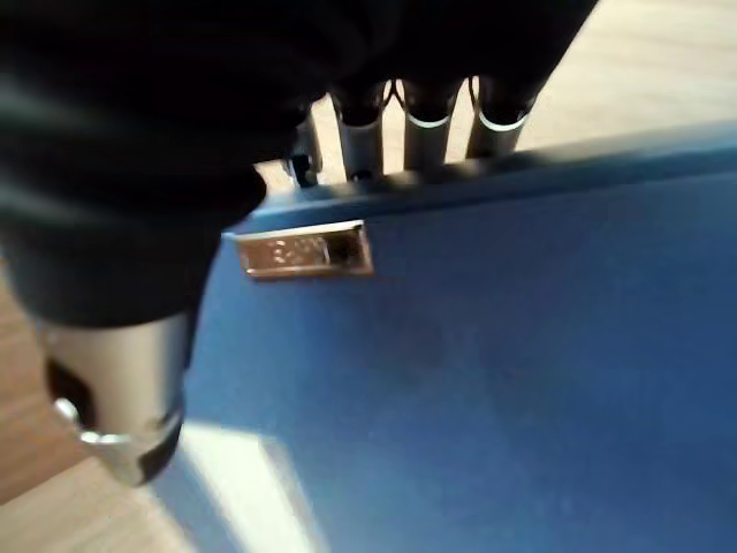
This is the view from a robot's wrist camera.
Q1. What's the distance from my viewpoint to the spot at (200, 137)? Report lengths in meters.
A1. about 0.082m

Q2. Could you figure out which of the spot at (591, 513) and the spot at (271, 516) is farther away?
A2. the spot at (271, 516)

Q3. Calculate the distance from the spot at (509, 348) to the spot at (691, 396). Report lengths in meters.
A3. about 0.090m

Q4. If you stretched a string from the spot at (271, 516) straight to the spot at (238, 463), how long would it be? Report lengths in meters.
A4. about 0.069m

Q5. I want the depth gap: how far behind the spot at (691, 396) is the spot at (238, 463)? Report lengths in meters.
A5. about 0.043m

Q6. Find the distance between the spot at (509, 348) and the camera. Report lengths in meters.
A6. about 0.125m

